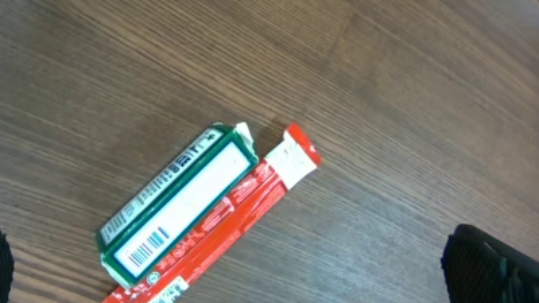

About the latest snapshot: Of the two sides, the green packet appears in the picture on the left.
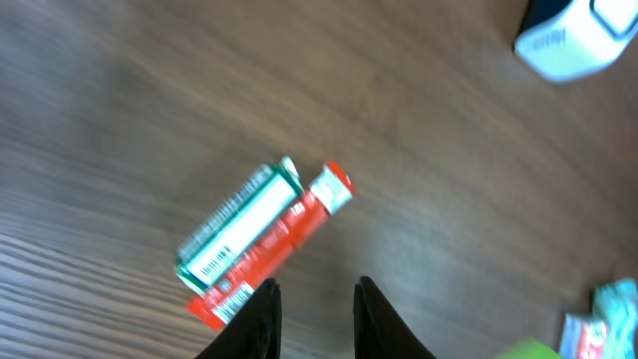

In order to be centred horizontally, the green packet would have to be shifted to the right.
